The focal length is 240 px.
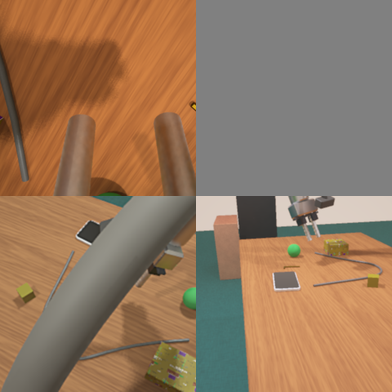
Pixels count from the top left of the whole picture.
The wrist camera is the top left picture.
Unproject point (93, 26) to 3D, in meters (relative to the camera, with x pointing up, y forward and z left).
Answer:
(0.057, 0.192, 0.003)

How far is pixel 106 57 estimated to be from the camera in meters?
0.20

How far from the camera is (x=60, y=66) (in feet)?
0.68

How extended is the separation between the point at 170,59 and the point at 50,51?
0.324 feet

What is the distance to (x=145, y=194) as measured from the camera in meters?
0.23

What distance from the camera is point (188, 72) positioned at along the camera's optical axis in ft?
0.62

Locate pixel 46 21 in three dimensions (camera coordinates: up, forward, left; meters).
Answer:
(0.062, 0.199, 0.041)

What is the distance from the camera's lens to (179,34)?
18.1 cm

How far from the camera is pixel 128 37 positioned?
0.19 metres

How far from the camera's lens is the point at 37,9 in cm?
19.7

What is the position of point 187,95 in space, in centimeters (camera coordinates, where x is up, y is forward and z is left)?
(0.2, 19.4, -7.4)

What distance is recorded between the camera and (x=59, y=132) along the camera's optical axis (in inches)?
9.03

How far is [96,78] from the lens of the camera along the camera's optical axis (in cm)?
20.5
